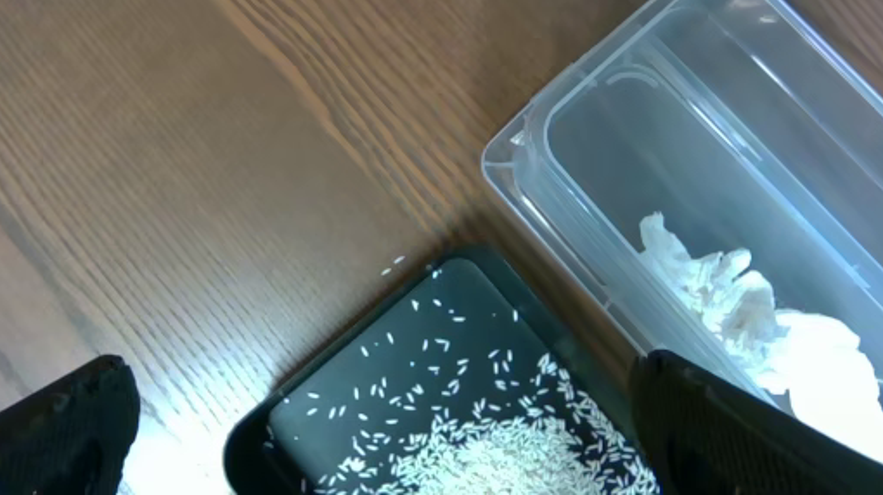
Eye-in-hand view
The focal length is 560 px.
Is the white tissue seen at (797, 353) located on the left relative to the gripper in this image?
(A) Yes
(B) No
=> B
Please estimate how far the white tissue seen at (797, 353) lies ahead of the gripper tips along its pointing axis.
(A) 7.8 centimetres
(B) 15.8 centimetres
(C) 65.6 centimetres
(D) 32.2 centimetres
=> B
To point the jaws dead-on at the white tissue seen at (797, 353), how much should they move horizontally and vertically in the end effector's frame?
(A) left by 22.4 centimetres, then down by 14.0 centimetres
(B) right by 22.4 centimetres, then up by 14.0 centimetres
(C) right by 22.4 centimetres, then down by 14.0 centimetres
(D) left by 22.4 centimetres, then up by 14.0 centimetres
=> C
